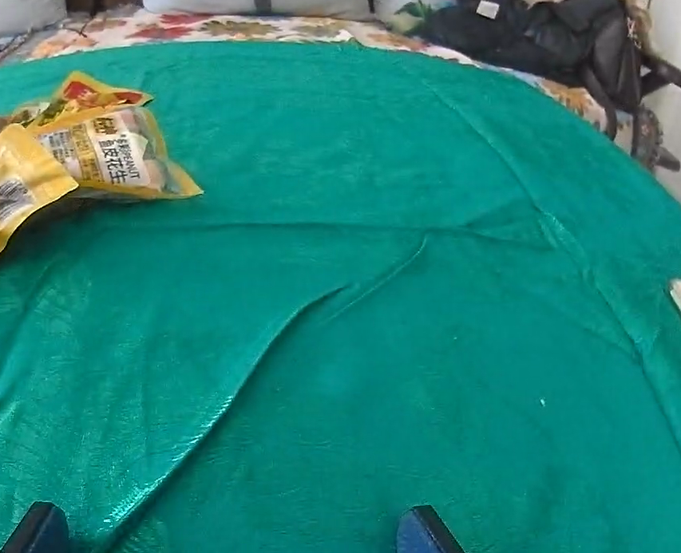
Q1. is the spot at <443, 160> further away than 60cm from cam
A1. No

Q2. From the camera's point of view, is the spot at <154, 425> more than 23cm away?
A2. No

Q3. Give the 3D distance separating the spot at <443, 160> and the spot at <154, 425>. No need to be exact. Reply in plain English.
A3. Going straight from the spot at <443, 160> to the spot at <154, 425> covers 23cm.

